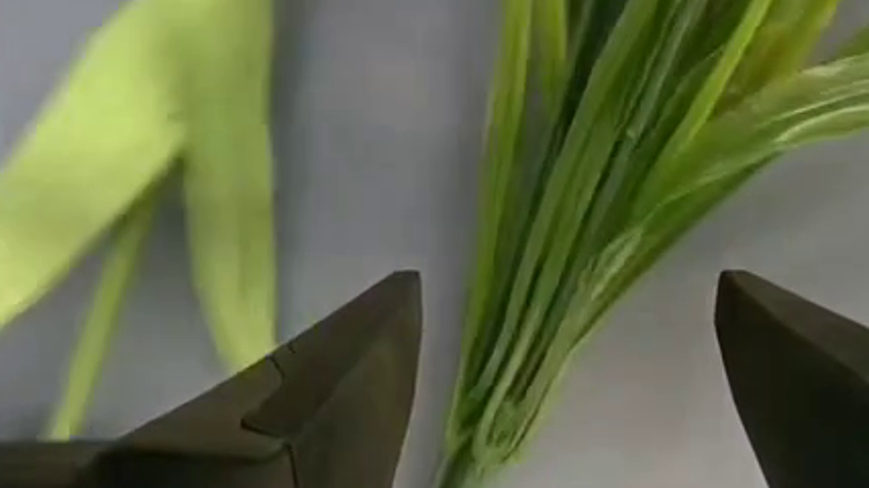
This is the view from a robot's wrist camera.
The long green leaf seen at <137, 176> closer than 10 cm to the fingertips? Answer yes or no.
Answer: yes
